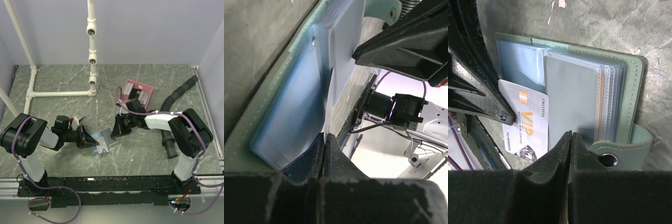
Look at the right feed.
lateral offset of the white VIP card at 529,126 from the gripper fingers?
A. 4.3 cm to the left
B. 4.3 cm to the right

A

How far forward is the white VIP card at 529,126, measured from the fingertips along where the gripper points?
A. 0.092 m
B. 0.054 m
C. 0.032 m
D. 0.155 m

C

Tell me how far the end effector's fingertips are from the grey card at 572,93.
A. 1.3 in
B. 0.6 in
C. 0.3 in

A

